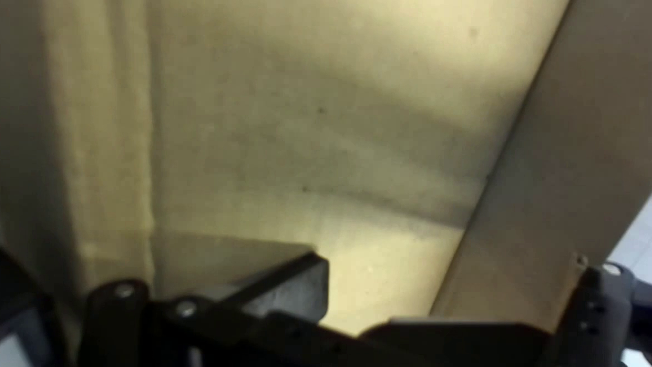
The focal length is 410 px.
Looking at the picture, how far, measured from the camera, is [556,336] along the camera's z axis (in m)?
0.082

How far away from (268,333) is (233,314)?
1.3cm

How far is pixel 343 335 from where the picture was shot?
3.30 inches

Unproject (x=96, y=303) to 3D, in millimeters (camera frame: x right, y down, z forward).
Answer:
(-55, 28, 96)

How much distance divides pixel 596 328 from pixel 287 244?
0.088 metres

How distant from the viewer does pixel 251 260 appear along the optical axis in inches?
5.19

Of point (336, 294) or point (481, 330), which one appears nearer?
point (481, 330)

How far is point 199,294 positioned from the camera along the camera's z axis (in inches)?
4.05

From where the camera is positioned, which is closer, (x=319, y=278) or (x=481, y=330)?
(x=481, y=330)

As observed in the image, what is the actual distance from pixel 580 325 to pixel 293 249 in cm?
8.6

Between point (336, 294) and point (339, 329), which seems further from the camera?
point (336, 294)

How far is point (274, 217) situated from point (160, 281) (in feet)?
0.123

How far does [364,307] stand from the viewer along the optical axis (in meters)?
0.193

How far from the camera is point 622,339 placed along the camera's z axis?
0.084m

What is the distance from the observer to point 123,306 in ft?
0.315

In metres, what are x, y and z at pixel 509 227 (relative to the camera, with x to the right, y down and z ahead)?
(0.086, 0.020, 0.191)

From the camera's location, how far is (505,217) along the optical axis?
0.194m
